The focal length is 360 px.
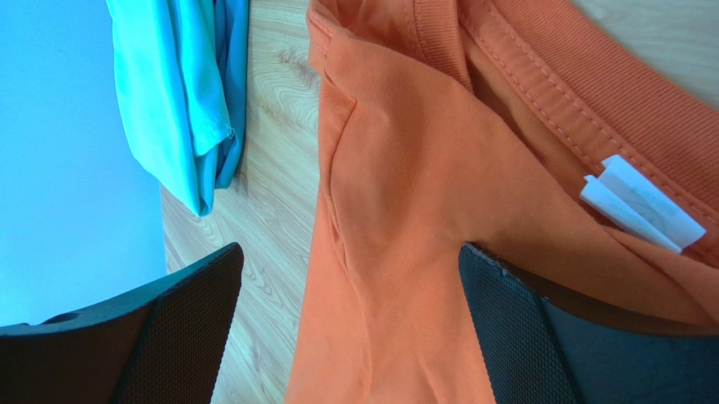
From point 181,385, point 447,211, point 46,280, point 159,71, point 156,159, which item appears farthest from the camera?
point 46,280

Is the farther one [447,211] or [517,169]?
[447,211]

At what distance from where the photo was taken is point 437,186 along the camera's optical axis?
0.142 metres

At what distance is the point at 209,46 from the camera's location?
25.6 cm

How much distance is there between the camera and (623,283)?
0.105 meters

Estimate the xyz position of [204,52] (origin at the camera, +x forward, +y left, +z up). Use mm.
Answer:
(254, 106, 105)

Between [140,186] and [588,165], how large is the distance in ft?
1.951

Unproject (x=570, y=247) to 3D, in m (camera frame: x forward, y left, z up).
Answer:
(0.114, -0.068, -0.015)

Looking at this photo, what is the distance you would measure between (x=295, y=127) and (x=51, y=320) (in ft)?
0.595

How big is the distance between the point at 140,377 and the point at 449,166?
11.3 centimetres

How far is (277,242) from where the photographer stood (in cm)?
28.5

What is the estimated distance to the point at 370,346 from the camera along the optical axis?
185 millimetres

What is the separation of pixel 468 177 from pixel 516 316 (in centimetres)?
5.5

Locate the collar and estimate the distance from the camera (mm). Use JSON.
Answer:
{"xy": [591, 101], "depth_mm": 109}

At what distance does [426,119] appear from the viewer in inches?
5.46

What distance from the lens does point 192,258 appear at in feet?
1.591

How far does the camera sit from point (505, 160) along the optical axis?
123mm

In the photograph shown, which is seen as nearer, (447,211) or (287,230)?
(447,211)
